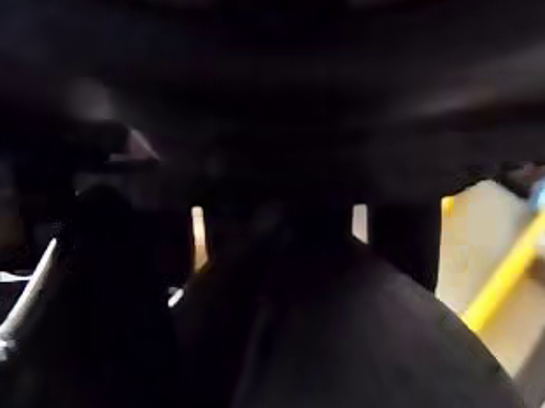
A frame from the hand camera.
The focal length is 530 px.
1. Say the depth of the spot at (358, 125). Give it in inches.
2.7 inches
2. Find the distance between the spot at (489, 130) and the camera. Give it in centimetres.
7.2 centimetres
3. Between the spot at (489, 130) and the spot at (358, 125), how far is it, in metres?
0.017 metres
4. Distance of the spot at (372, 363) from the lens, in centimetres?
6.3 centimetres
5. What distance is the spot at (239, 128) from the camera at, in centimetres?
6.7 centimetres
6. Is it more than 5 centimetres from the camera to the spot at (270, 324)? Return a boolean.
True
